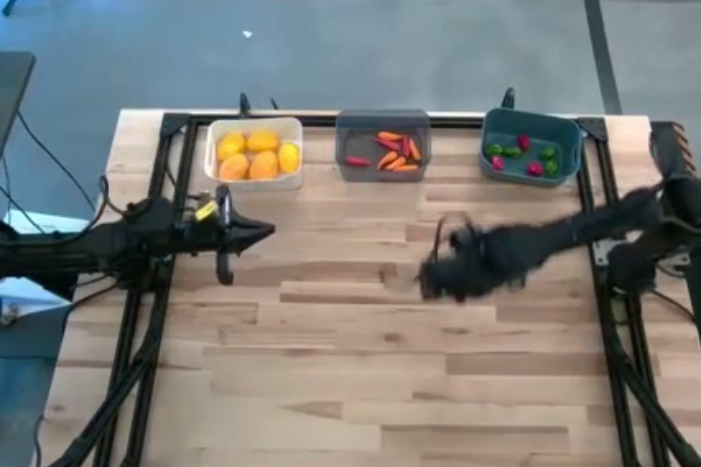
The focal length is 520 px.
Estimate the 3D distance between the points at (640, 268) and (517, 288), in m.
0.206
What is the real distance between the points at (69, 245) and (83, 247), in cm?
1.9
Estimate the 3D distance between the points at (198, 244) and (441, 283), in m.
0.413
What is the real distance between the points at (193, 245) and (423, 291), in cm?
39.1
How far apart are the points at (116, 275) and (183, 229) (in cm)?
15.9
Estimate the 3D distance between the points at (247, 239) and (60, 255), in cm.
29.2
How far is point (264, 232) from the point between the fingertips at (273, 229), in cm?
2.0
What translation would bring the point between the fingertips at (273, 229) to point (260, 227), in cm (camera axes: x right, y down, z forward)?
-2.2, -0.3, -0.7
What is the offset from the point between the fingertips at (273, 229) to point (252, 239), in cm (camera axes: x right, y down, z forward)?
-3.5, 1.7, -0.9
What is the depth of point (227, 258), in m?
0.845
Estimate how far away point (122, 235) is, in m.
0.859
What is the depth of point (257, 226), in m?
0.909
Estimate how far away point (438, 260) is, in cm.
76.9
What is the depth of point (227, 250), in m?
0.884
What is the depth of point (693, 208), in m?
0.671
